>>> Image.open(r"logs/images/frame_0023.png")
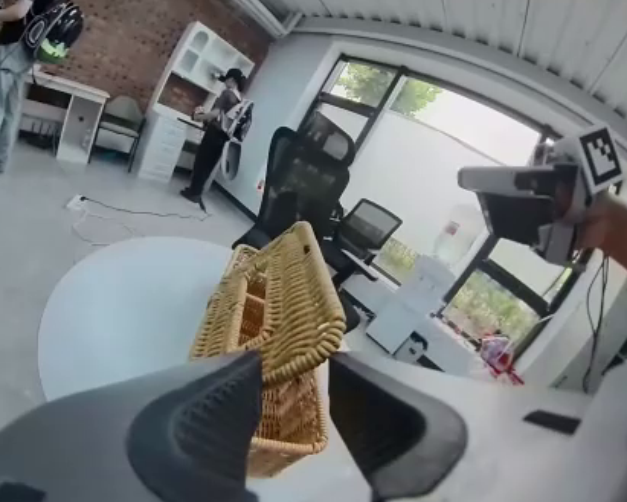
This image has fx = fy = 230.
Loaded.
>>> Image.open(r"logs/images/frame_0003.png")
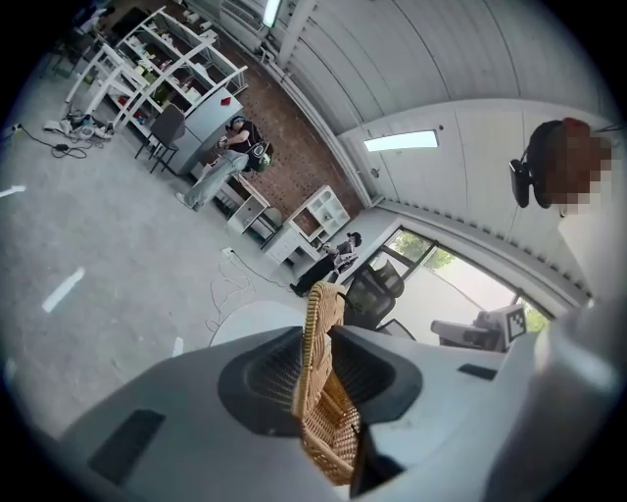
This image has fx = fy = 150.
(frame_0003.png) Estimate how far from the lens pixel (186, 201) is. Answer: 4.9 ft.
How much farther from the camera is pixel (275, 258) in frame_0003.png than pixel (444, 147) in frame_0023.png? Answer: 2.2 ft.
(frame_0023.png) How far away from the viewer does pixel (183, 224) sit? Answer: 6.1 ft.
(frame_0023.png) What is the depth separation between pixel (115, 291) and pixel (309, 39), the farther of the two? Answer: 7.4 ft.
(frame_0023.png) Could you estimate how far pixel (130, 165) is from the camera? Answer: 6.9 ft.
